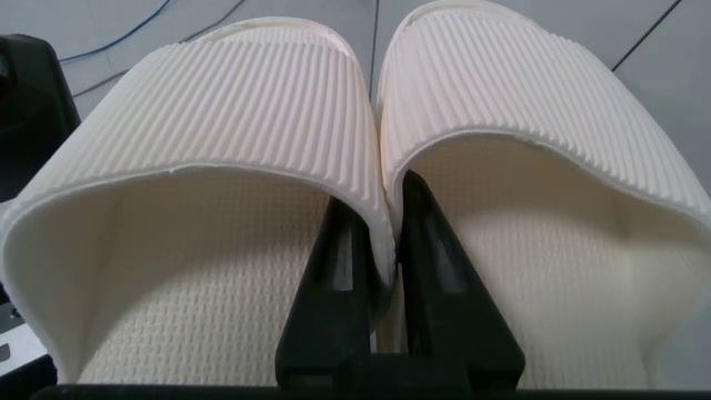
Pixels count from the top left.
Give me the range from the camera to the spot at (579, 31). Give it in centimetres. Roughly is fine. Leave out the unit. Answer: 25
